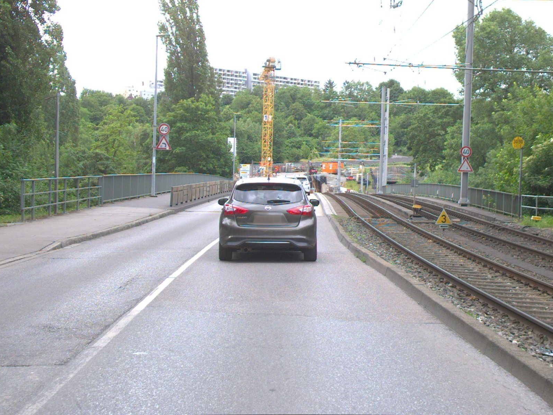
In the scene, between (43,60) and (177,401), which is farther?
(43,60)

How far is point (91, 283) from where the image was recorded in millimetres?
16693

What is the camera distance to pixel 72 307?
544 inches

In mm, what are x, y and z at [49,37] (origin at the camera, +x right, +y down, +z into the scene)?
(-8522, -6350, 44502)

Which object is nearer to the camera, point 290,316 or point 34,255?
point 290,316

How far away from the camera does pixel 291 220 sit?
2017 centimetres

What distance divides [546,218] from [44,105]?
63.8 ft

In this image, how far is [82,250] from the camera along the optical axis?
921 inches

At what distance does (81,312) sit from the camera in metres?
13.4

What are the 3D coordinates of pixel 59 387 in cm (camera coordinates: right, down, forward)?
(-162, 133, 884)

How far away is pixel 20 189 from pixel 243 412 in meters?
31.9

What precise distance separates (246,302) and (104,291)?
7.70 feet

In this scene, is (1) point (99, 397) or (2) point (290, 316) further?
(2) point (290, 316)

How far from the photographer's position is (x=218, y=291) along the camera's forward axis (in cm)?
1567

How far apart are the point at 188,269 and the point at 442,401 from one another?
36.0ft

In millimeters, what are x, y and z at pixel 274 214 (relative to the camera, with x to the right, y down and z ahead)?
(-37, 115, 20189)

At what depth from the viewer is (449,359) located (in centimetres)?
1000

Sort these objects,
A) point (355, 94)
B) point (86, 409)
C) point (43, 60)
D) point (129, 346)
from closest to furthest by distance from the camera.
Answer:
point (86, 409)
point (129, 346)
point (43, 60)
point (355, 94)

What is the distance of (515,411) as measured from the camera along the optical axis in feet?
25.7

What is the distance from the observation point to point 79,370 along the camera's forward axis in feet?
31.1

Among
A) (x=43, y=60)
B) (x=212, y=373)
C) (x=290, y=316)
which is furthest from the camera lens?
(x=43, y=60)

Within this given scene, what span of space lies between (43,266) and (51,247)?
170 inches

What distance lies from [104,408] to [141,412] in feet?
0.97
